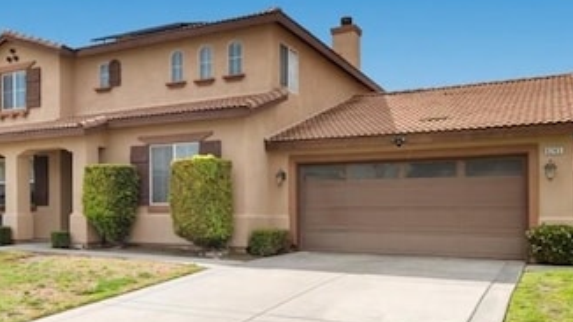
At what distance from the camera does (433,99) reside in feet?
57.3

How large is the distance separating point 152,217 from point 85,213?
195 cm

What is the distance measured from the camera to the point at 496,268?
11.6 meters

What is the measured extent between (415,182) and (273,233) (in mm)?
3790

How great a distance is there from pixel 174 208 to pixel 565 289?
8876 millimetres

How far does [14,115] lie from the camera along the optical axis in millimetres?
18556

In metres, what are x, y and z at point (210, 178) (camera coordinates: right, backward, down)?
(-1.96, -13.74, 0.45)

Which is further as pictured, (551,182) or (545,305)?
(551,182)

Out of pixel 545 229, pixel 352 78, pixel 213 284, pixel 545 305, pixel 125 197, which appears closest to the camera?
pixel 545 305

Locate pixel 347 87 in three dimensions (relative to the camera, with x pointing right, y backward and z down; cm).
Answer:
(216, -2109, -270)

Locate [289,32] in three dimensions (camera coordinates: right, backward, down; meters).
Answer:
(0.01, -16.44, -3.70)

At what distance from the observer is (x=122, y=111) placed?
17.1 meters

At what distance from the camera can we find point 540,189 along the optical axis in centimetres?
1315

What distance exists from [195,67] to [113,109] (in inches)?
126

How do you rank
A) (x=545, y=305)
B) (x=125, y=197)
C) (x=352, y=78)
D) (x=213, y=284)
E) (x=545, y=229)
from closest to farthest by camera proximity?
1. (x=545, y=305)
2. (x=213, y=284)
3. (x=545, y=229)
4. (x=125, y=197)
5. (x=352, y=78)

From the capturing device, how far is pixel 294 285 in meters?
9.19

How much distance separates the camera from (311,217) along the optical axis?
15.2 metres

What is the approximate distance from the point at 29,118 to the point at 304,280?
13131 millimetres

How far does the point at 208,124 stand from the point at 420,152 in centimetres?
553

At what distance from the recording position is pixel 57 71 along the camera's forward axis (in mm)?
17859

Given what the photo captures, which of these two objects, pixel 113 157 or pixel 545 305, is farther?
pixel 113 157

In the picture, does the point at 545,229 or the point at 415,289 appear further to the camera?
the point at 545,229

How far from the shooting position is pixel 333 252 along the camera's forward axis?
579 inches
